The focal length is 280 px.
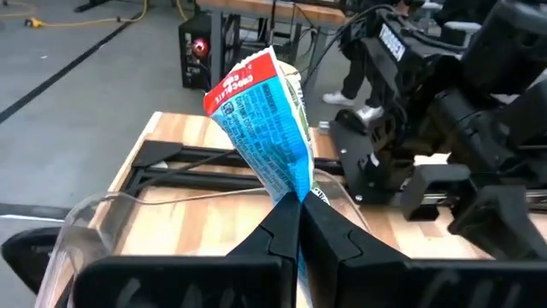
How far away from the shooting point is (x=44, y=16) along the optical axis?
300.2 cm

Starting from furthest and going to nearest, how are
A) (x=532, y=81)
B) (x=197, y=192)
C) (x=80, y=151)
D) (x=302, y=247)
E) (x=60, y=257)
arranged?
(x=80, y=151) > (x=197, y=192) > (x=60, y=257) > (x=532, y=81) > (x=302, y=247)

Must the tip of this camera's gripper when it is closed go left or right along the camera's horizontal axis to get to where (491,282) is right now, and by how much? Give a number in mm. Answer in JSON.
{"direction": "right", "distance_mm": 18}

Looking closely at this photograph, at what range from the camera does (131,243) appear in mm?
330

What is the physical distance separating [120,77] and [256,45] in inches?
45.94

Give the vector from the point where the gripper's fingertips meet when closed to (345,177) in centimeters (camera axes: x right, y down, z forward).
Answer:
(10.0, 1.3, 32.6)

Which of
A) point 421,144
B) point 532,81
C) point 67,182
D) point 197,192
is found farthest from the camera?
point 67,182

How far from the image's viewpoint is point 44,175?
1401mm

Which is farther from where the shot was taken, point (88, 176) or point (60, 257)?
point (88, 176)

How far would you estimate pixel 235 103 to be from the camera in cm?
9.9

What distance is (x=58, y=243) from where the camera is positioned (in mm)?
287

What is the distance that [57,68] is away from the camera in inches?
87.80

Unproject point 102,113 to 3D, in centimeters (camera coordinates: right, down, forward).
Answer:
(-117.5, -29.6, 185.8)

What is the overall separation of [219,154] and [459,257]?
37.2 cm

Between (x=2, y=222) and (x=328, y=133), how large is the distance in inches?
58.06

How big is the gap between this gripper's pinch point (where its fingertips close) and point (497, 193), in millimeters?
166

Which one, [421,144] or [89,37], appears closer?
[421,144]

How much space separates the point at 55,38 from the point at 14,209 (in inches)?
86.09

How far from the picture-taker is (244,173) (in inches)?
17.20

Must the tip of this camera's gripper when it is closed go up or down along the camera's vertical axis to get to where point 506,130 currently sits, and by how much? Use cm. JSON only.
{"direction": "up", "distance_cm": 3.9}

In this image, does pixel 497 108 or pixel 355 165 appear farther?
pixel 355 165

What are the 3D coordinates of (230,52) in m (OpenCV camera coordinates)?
(-0.376, -0.864, 2.287)

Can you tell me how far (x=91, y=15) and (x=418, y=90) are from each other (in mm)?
4055

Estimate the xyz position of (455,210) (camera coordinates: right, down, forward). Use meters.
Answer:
(0.144, 0.043, 0.221)

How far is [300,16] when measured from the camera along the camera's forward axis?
53.40 inches

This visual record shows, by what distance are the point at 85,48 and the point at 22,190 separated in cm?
180.6

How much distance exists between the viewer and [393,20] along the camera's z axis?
1.269 ft
